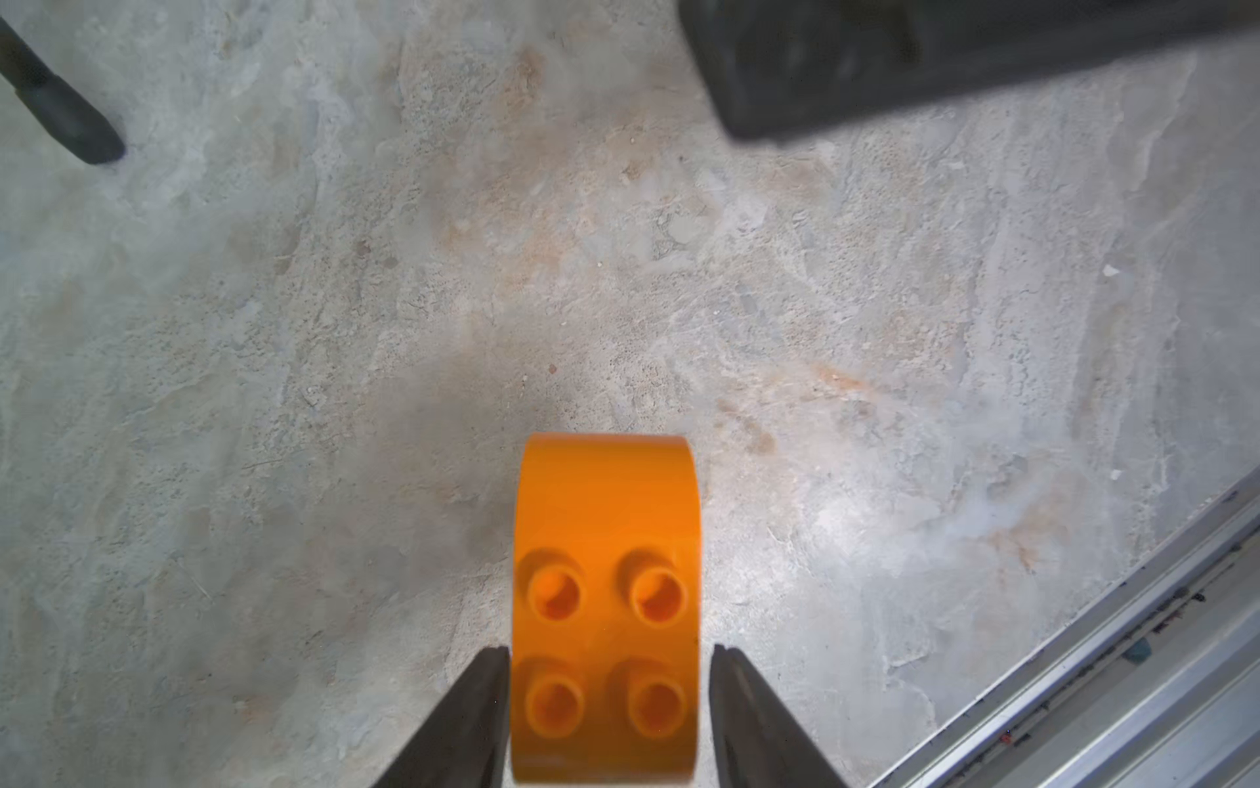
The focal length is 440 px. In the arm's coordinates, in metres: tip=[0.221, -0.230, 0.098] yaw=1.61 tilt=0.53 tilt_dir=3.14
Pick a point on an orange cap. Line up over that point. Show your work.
Orange cap: at (607, 519)
Spot straight below the gripper: (613, 664)
Error right in the image ≈ -0.002 m
Error up in the image ≈ 0.033 m
Image right, in the arm's axes = (cos(yaw), sin(yaw)) = (cos(1.61), sin(1.61)) = (-0.039, 0.999)
Image up, in the arm's axes = (-sin(yaw), cos(yaw)) = (-0.999, -0.039)
Move = error right · image right + error up · image up = -0.002 · (-0.039, 0.999) + 0.033 · (-0.999, -0.039) = (-0.033, -0.003) m
Target = tip + move = (0.221, -0.230) + (-0.033, -0.003) = (0.188, -0.233) m
Length of the move = √((-0.033)² + (-0.003)²) = 0.033 m
Lined up before the move (within 0.02 m)? 0.033 ≥ 0.02, so no
